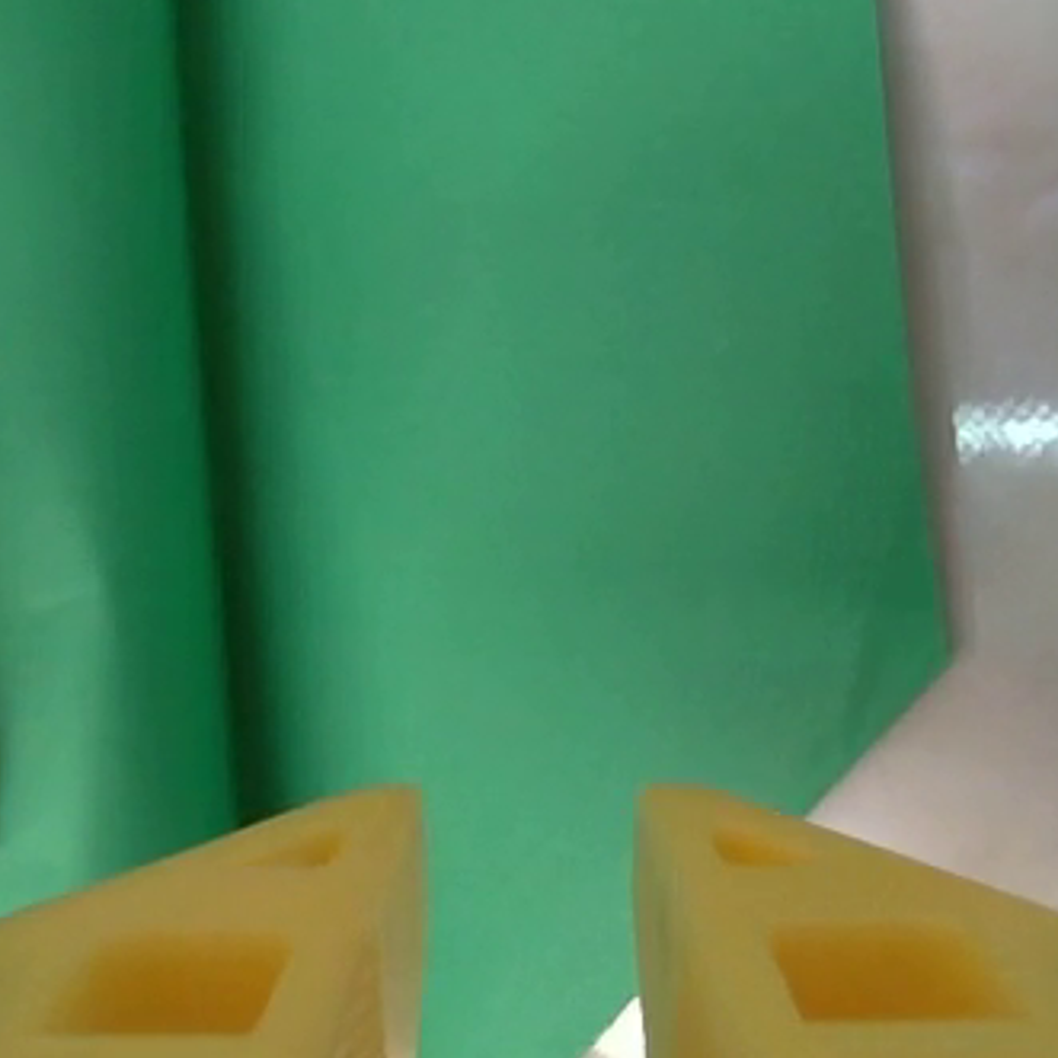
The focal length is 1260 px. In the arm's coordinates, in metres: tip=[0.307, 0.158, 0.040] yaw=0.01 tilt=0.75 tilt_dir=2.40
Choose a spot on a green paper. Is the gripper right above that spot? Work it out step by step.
Green paper: at (513, 49)
Going straight down, the gripper lands at: (725, 742)
Error right in the image ≈ -0.023 m
Error up in the image ≈ 0.070 m
Image right, in the arm's axes = (cos(yaw), sin(yaw)) = (cos(0.01), sin(0.01)) = (1.000, 0.010)
Image up, in the arm's axes = (-sin(yaw), cos(yaw)) = (-0.010, 1.000)
Move = error right × image right + error up × image up = -0.023 × (1.000, 0.010) + 0.070 × (-0.010, 1.000) = (-0.024, 0.070) m
New position = tip + move = (0.307, 0.158) + (-0.024, 0.070) = (0.283, 0.228) m
Distance to move = √((-0.024)² + 0.070²) = 0.074 m
Lined up (within 0.02 m)? 0.074 ≥ 0.02, so no
